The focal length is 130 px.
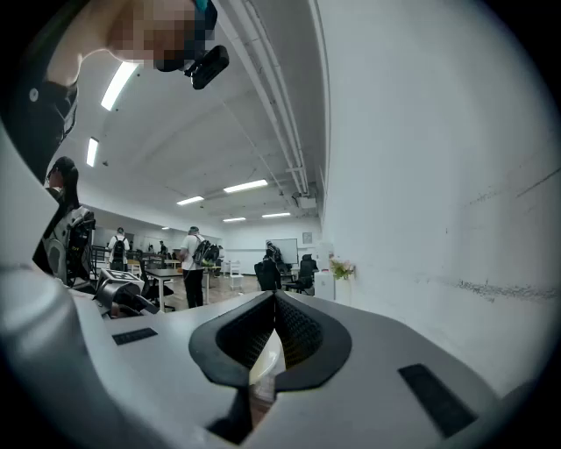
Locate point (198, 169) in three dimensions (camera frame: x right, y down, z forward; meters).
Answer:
(-2.320, -1.656, 3.397)

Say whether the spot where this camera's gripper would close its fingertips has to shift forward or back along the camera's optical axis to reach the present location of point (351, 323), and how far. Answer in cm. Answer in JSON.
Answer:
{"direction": "back", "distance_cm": 5.0}

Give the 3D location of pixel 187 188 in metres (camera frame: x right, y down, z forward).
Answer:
(-3.234, -1.352, 4.121)

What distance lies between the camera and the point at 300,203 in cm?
451.6

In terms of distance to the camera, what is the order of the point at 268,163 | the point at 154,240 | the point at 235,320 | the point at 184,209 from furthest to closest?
the point at 184,209 → the point at 154,240 → the point at 268,163 → the point at 235,320

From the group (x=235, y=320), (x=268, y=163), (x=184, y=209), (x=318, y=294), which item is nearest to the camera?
(x=235, y=320)

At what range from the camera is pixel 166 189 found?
4.100 metres

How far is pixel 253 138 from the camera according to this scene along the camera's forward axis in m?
2.602

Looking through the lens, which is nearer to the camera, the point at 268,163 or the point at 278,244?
the point at 268,163

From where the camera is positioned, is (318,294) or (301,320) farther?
(318,294)

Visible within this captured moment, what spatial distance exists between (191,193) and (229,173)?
78.89 inches

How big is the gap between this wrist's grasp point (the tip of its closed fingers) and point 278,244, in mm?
4929

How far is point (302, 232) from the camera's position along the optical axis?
5633mm

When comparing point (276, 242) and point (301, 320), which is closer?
point (301, 320)

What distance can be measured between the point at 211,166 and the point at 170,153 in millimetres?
1199

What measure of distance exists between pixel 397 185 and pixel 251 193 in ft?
15.554

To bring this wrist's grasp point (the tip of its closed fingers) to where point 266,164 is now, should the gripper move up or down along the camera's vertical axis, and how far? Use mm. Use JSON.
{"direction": "up", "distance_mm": 1569}

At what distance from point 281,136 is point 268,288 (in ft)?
8.363

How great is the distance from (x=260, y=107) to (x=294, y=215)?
427.7cm

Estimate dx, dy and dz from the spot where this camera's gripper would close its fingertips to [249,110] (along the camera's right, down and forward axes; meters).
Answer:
(-0.504, -2.177, 1.854)

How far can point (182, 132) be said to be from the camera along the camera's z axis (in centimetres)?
222.1

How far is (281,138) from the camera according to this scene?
5.953 feet

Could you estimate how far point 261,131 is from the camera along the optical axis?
7.925ft

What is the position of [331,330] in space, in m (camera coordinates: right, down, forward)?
(0.028, 0.053, 0.053)

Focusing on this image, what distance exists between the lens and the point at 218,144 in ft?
8.782

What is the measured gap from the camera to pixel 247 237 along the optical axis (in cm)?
576.5

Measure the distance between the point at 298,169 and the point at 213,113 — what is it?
2056 millimetres
